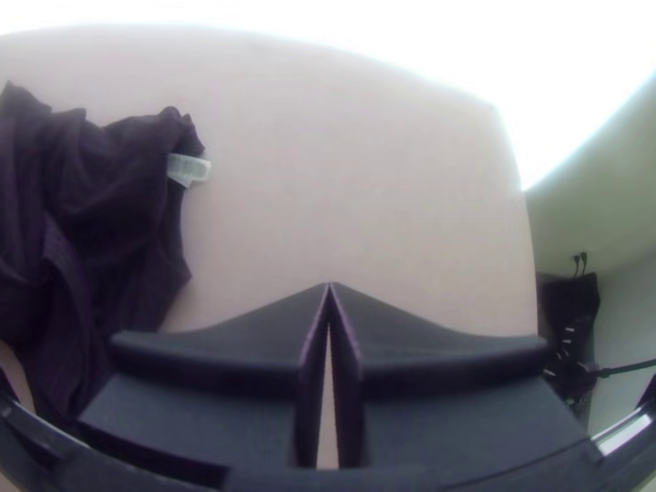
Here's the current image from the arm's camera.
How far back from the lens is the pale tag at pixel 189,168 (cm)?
20.8 cm
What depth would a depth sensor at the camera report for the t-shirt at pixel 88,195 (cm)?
15.7 cm
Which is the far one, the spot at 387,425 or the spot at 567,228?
the spot at 567,228
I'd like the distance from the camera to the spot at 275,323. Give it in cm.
6.4 cm
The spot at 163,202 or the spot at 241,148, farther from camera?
the spot at 241,148
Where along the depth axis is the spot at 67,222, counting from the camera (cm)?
14.9 cm
